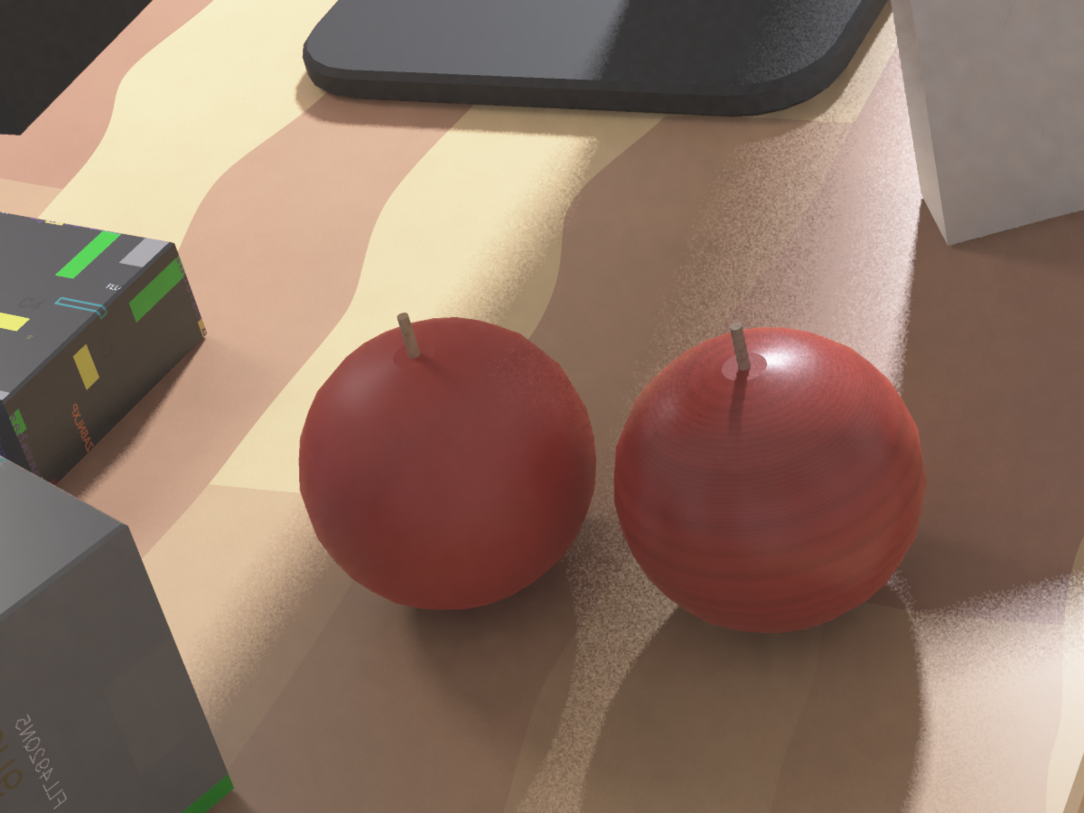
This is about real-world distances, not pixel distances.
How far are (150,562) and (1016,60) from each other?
0.770ft

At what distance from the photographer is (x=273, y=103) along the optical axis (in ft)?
2.569

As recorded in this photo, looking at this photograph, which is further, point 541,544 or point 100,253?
point 100,253

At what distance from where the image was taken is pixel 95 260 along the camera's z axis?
674 millimetres

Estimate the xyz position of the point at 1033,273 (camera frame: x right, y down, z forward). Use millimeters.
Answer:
(118, -32, 634)

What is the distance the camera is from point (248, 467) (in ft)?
2.103

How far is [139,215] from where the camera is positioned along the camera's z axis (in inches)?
29.45

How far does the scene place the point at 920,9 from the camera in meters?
0.611

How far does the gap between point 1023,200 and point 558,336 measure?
0.118 meters

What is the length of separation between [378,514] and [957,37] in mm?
183

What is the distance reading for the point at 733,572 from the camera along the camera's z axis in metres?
0.522

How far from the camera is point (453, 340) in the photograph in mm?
560

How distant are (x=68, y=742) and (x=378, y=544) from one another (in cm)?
7.7

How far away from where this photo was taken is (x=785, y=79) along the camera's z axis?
71.2cm

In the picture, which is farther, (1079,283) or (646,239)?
(646,239)

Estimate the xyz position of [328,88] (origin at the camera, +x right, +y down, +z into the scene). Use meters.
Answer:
(-0.063, -0.093, 0.776)

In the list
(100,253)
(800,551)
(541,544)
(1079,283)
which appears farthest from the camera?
(100,253)

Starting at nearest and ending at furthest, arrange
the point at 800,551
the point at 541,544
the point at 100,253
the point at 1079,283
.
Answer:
1. the point at 800,551
2. the point at 541,544
3. the point at 1079,283
4. the point at 100,253

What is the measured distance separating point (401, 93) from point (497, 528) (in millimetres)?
246

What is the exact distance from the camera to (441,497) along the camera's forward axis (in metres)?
0.544

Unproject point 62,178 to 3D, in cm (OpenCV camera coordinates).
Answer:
(-14.0, -6.7, 77.5)

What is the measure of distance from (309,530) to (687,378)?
122 millimetres

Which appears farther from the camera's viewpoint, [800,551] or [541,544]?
[541,544]
